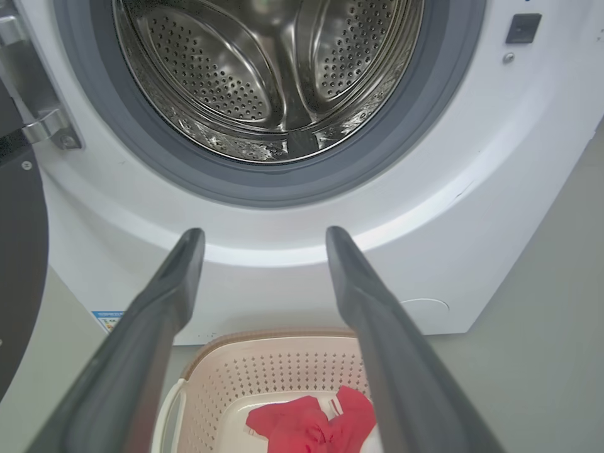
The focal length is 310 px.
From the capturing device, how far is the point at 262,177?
0.366 m

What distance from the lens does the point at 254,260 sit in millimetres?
400

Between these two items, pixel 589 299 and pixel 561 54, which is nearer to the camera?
pixel 561 54

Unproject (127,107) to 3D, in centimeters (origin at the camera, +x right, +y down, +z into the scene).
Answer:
(-16.7, -11.4, 27.6)

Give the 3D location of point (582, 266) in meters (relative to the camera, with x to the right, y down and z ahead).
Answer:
(0.596, 0.085, 0.696)

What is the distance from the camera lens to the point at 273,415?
0.457 meters

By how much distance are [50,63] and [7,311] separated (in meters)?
0.218

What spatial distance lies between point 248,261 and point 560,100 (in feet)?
1.161

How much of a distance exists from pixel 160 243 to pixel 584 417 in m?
0.658

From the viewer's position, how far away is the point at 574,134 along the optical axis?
30.3 centimetres

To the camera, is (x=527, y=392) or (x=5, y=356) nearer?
(x=5, y=356)

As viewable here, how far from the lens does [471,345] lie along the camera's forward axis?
1.872 ft

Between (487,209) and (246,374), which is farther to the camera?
(246,374)

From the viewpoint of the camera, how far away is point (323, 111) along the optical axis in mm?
687

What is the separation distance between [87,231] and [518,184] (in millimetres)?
479

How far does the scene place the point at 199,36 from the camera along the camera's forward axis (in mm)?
571

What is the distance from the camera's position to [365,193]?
361 mm
